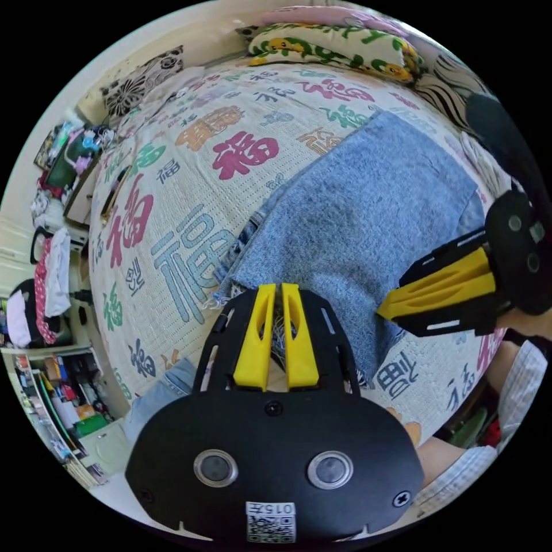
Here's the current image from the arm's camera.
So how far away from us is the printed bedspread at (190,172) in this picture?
24.8cm
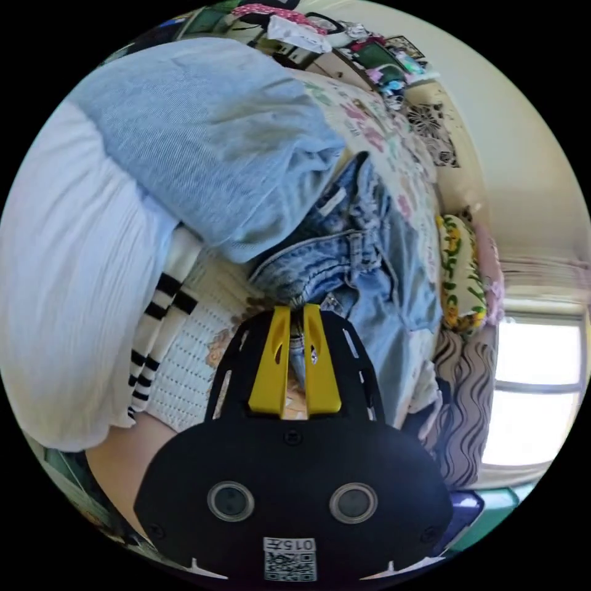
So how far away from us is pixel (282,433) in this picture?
4.7cm
